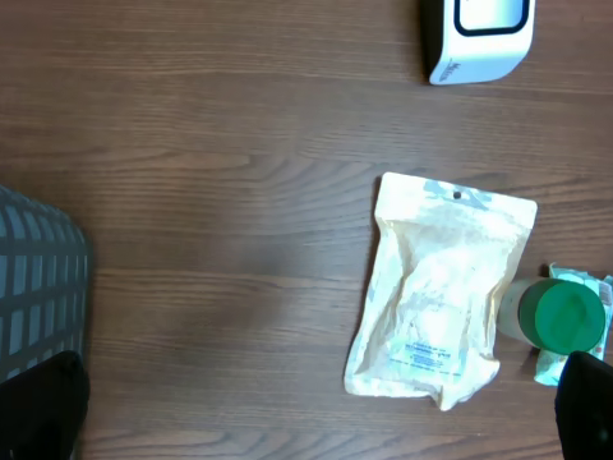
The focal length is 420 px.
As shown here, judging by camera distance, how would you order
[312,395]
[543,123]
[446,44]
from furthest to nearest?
[543,123] > [312,395] > [446,44]

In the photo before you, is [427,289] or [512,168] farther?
[512,168]

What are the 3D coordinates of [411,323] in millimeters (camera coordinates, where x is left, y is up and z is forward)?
(-104, -93, 412)

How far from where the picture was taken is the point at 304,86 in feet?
1.44

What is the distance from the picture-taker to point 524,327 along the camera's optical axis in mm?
381

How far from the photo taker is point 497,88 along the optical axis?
0.46m

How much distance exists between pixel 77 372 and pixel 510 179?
463mm

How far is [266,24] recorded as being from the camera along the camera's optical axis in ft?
1.44

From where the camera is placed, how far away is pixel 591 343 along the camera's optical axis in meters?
0.37

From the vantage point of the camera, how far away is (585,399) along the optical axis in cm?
8.3

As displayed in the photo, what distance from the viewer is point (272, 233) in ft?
1.41

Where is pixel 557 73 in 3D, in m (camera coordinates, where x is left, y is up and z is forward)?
(-0.279, 0.174, 0.463)

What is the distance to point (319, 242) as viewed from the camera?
433 millimetres

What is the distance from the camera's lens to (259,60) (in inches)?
17.17

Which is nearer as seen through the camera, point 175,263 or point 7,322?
point 7,322

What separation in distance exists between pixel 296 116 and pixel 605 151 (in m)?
0.35

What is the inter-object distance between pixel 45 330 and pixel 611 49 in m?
0.62

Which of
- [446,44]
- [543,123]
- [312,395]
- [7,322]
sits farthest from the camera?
[543,123]

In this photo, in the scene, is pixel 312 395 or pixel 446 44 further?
pixel 312 395

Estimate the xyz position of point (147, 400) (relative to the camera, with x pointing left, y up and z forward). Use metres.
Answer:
(0.161, -0.172, 0.413)

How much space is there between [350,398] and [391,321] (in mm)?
93

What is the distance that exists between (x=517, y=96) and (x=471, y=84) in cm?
5.4

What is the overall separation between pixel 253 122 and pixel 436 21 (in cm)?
20.7
